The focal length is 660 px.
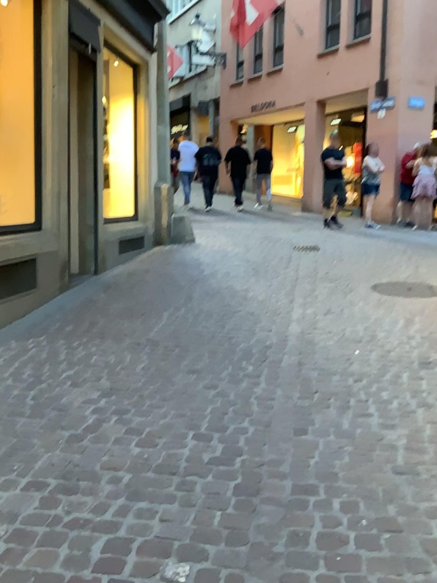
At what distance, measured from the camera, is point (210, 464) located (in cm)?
267

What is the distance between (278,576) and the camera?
6.49 ft

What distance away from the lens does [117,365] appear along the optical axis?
12.6ft

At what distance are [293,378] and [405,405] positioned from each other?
2.19 ft

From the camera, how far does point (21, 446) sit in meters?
2.80

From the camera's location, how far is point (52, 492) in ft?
7.97

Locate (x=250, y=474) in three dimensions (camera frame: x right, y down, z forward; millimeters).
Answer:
(126, 709, 2595)

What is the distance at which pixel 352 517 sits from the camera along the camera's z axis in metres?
2.27

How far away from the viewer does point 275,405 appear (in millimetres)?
3291

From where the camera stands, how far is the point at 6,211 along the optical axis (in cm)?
489

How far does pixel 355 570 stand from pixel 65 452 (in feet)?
4.25

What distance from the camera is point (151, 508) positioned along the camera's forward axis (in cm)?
234

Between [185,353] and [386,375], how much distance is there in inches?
48.1

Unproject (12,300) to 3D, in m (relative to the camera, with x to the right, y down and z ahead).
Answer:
(-1.48, 0.06, 4.79)

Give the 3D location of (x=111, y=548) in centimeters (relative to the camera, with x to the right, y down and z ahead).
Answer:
(-33, 80, 211)
